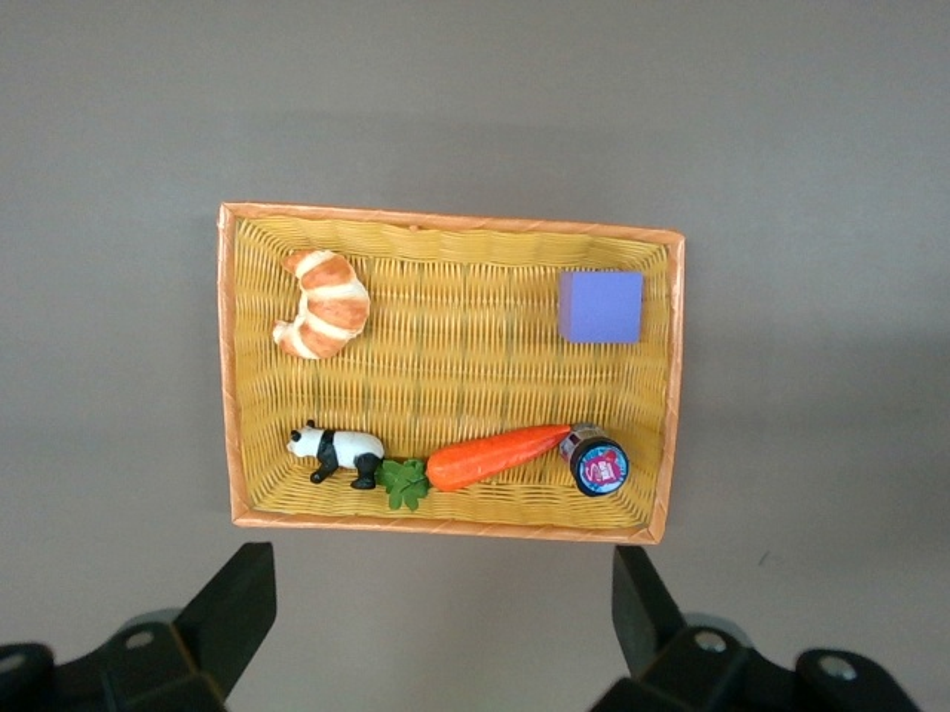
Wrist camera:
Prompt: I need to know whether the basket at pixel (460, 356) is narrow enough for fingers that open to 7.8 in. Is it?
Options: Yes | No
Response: No

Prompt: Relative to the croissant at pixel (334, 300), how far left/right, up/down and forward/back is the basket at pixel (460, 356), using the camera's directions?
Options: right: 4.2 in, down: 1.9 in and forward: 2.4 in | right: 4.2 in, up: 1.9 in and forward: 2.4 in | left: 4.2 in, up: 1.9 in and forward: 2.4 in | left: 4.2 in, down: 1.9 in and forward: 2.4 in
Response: right: 4.2 in, down: 1.9 in and forward: 2.4 in

